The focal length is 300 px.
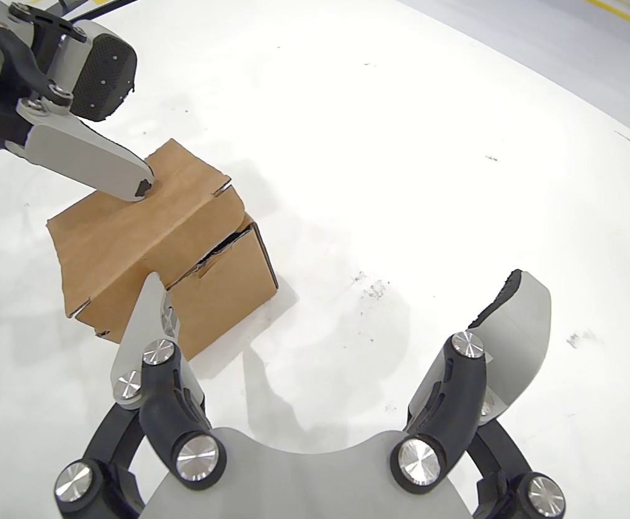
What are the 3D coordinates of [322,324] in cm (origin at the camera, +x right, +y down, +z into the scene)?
(0.2, 4.6, 20.2)

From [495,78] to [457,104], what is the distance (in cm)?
6.5

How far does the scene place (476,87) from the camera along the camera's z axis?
301 mm

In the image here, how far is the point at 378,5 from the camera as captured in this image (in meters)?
0.390

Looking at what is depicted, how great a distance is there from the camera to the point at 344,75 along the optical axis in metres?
0.325

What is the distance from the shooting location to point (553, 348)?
0.598 feet

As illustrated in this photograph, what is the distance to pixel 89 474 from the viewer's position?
0.068 metres

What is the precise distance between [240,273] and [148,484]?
0.130m

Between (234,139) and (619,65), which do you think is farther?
(619,65)

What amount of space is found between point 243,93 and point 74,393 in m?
0.305

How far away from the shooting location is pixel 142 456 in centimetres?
17.2

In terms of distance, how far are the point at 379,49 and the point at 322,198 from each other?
0.752 ft

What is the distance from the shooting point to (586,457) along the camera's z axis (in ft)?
0.505

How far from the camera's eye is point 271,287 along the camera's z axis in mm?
202

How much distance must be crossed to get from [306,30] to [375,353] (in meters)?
0.401

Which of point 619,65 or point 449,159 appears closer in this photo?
point 449,159

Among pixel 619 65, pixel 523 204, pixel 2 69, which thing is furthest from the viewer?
pixel 619 65

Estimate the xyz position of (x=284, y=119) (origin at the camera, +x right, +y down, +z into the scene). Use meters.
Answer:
(-0.034, -0.137, 0.297)

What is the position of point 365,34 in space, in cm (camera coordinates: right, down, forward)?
(5.9, -27.7, 35.9)

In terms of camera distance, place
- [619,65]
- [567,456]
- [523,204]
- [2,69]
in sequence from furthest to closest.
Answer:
[619,65] → [523,204] → [567,456] → [2,69]

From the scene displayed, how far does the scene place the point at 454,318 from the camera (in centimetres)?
19.7

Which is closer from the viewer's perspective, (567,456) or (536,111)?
(567,456)

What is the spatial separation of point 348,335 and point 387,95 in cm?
25.0
